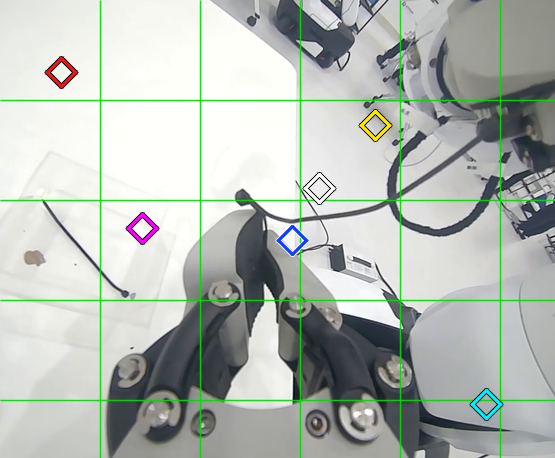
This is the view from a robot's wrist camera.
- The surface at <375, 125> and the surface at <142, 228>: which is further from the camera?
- The surface at <375, 125>
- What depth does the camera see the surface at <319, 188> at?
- About 1659 mm
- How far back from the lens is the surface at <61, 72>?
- About 258 mm
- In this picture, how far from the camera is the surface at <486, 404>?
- About 349 mm
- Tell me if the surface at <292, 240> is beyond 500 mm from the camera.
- No
